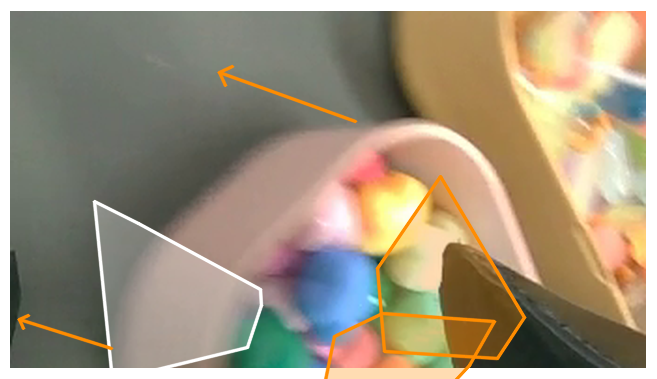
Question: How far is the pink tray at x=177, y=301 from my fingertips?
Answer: 1.8 centimeters, roughly.

